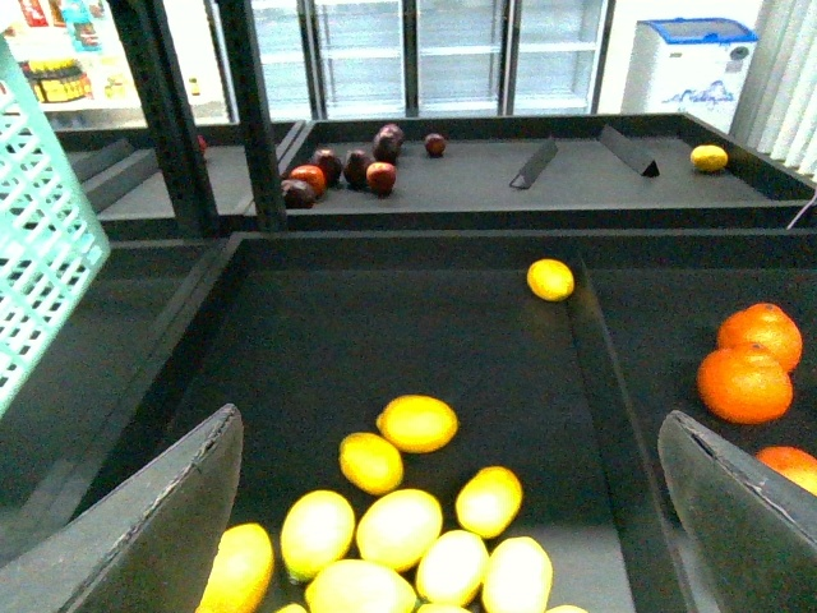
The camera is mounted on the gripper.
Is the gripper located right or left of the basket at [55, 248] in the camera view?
right
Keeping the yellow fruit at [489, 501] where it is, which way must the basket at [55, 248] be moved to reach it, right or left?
right
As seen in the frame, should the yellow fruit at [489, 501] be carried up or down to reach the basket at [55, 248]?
up
